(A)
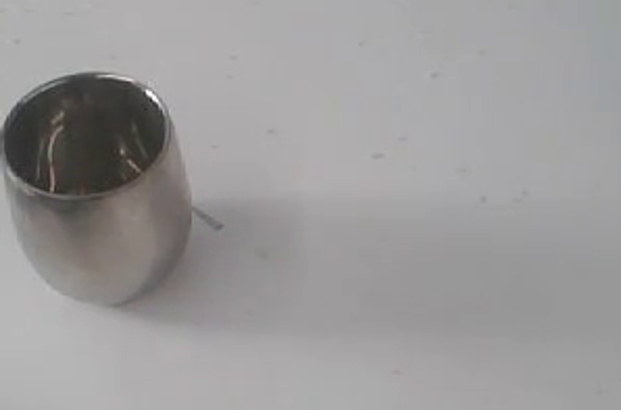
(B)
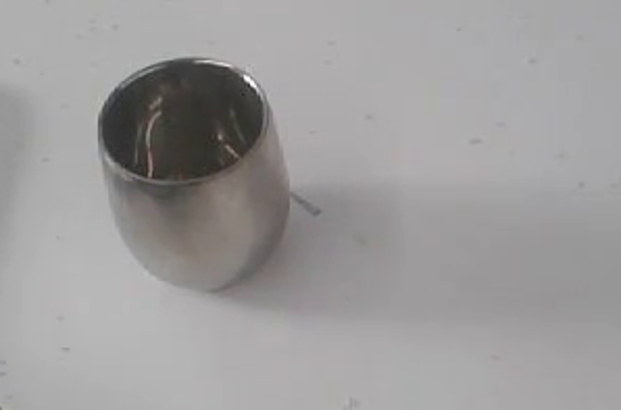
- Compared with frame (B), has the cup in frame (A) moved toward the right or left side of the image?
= left
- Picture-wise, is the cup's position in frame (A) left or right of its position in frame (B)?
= left
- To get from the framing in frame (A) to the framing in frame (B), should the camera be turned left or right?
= left
